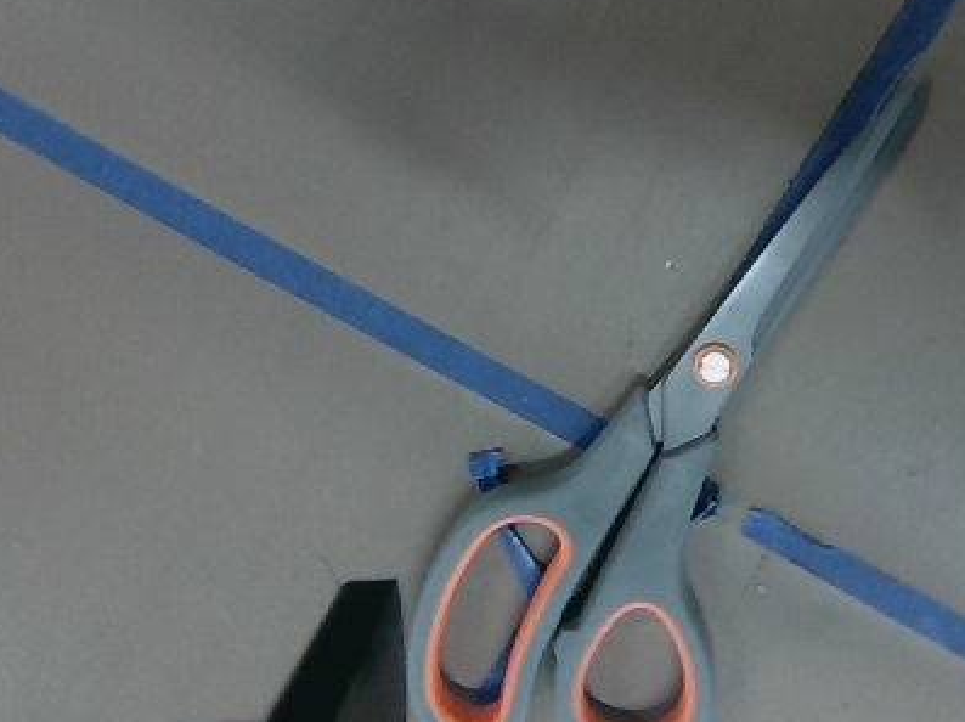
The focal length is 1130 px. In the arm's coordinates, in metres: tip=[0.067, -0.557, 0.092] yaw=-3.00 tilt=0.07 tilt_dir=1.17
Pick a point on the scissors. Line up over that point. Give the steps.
Scissors: at (613, 511)
Spot straight below the gripper: (723, 368)
Error right in the picture ≈ -0.027 m
Error up in the picture ≈ -0.034 m
Picture right, in the arm's axes = (cos(yaw), sin(yaw)) = (cos(-3.00), sin(-3.00)) = (-0.990, -0.141)
Picture up, in the arm's axes = (-sin(yaw), cos(yaw)) = (0.141, -0.990)
Move = error right × picture right + error up × picture up = -0.027 × (-0.990, -0.141) + (-0.034) × (0.141, -0.990) = (0.022, 0.037) m
Goal = tip + move = (0.067, -0.557) + (0.022, 0.037) = (0.089, -0.520) m
Length of the move = √(0.022² + 0.037²) = 0.043 m
Lined up before moving (within 0.02 m)? 0.043 ≥ 0.02, so no
